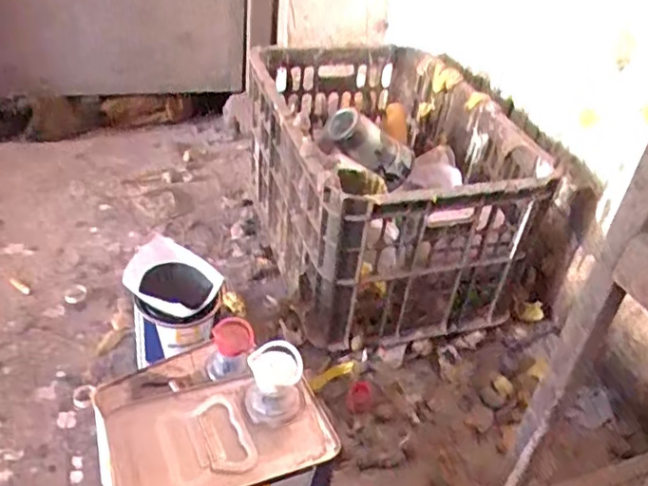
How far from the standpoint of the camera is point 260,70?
1035 mm

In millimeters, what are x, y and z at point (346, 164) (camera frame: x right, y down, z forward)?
(34, -120, 952)

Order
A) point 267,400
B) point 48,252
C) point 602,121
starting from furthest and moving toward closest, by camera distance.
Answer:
1. point 48,252
2. point 602,121
3. point 267,400

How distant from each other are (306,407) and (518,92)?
0.716 metres

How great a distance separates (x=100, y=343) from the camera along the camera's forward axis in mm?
879

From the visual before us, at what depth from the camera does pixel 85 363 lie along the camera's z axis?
84.8cm

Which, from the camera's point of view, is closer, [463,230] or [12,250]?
[463,230]

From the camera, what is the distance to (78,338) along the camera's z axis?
886mm

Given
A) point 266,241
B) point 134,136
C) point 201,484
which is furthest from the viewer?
point 134,136

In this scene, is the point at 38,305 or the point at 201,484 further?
the point at 38,305

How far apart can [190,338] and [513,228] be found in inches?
18.06

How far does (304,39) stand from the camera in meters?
1.418

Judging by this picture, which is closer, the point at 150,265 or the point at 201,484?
the point at 201,484

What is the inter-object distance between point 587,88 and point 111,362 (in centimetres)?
76.1

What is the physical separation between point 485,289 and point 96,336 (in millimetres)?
572

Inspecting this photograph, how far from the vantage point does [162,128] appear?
140.0cm

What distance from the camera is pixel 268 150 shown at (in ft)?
3.512

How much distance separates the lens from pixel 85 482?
2.375 ft

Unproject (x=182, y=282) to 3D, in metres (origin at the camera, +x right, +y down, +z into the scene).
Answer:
(-0.182, 0.051, 0.804)

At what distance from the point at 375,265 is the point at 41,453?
0.468 meters

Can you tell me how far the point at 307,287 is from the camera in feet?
3.043

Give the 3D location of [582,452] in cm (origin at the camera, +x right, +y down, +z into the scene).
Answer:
(35.6, 28.8, 85.7)

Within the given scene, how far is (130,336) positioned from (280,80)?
0.522 m
